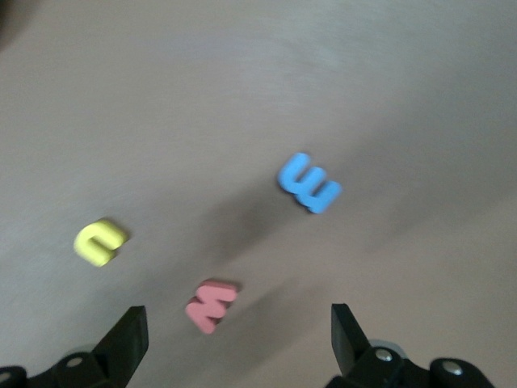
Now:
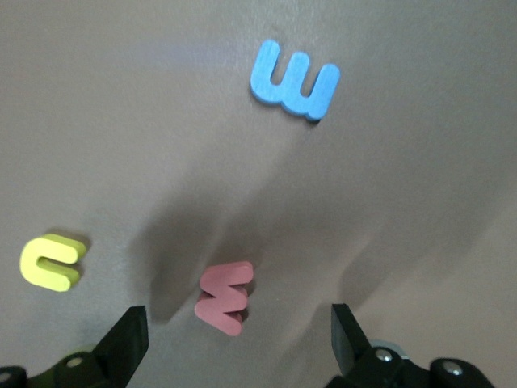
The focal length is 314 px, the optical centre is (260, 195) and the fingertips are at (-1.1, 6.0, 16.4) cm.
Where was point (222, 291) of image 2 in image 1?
[209, 301]
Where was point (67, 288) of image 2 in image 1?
[100, 265]
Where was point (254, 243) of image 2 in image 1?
[243, 275]
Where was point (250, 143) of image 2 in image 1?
[265, 210]
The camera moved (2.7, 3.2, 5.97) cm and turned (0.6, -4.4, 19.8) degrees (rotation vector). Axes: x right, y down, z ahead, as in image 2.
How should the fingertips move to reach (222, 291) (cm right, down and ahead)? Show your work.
In image 1: (209, 301)
Lens distortion: small
With the camera's turn undone = (209, 301) rotated by (-0.6, 4.4, -19.8) degrees = (272, 311)
Parallax in x = 272 - 222 = 50 px
Pixels from centre = 272 - 260 = 12 px
Depth = (focal length * move right - pixels from centre * move ahead) / parallax = (314 * 2.7 - 12 * 5.97) / 50 = (847.8 - 71.64) / 50 = 776.16 / 50 = 15.5 cm
Right of the camera = (x - centre x) * depth / focal length = (222 - 260) * 15.5 / 314 = -1.9 cm
Down from the camera = (y - centre y) * depth / focal length = (291 - 195) * 15.5 / 314 = 4.7 cm
Offset = (right, down, depth) - fingertips = (-1.9, 4.7, 15.5) - (-1.1, 6.0, 16.4) = (-0.8, -1.3, -0.9) cm
Between the fingers? maybe
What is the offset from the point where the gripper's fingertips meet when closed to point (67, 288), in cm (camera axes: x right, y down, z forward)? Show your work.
In image 1: (100, 265)
Lens distortion: small
With the camera's turn undone = (100, 265) rotated by (-0.6, 4.4, -19.8) degrees = (161, 311)
Parallax in x = 161 - 67 = 94 px
Pixels from centre = 161 - 260 = -99 px
Depth = (focal length * move right - pixels from centre * move ahead) / parallax = (314 * 2.7 - (-99) * 5.97) / 94 = (847.8 - (-591.03)) / 94 = 1438.83 / 94 = 15.3 cm
Right of the camera = (x - centre x) * depth / focal length = (67 - 260) * 15.3 / 314 = -9.4 cm
Down from the camera = (y - centre y) * depth / focal length = (288 - 195) * 15.3 / 314 = 4.5 cm
Offset = (right, down, depth) - fingertips = (-9.4, 4.5, 15.3) - (-1.1, 6.0, 16.4) = (-8.3, -1.5, -1.1) cm
Between the fingers? no
